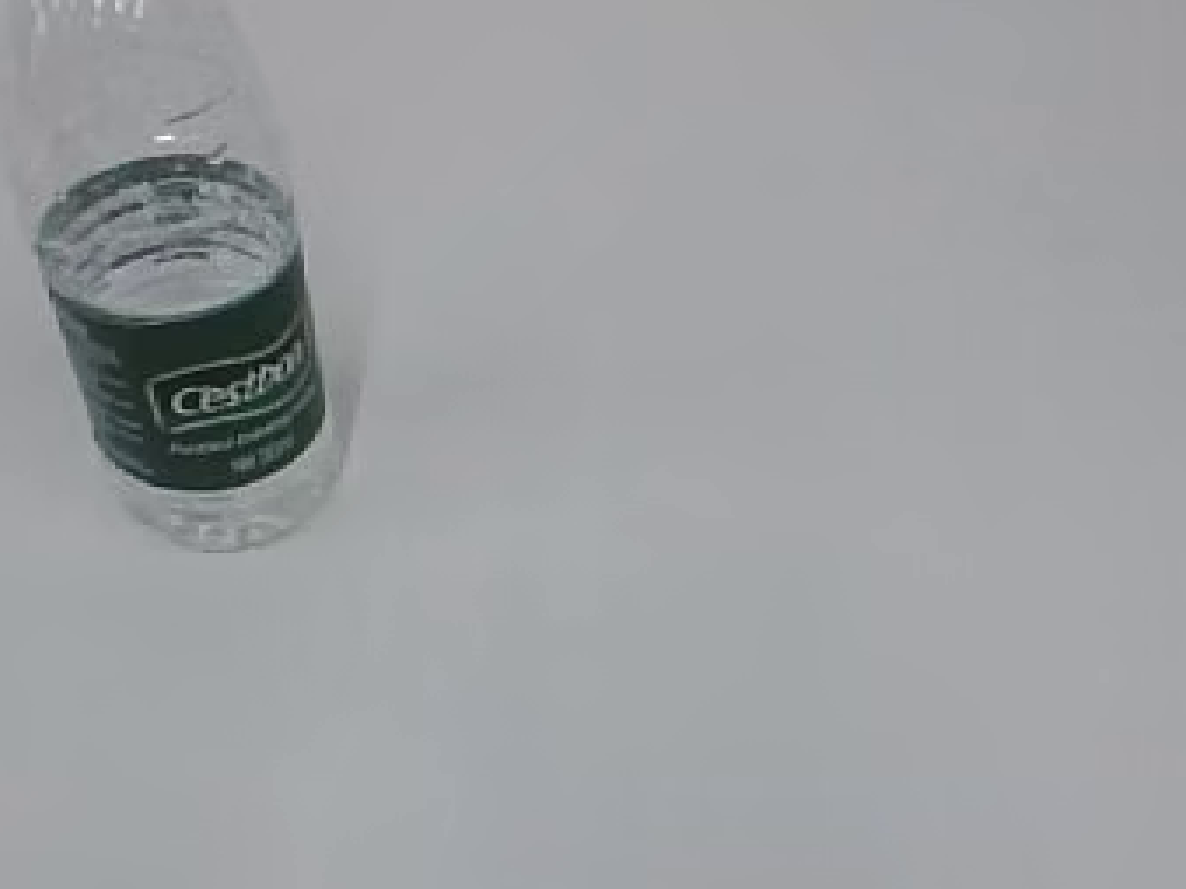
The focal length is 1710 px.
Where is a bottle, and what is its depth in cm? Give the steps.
Position in the image: (176, 236)
Endpoints: (31, 237), (289, 173)
Size in pixels = √((289 - 31)² + (237 - 173)²) = 266 px
Physical size ≈ 5.7 cm
Depth = focal length × physical size / size in pixels = 1710 × 5.7 / 266 = 36.6 cm
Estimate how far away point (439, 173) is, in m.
0.535
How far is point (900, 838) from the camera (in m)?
0.387
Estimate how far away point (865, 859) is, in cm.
38.3
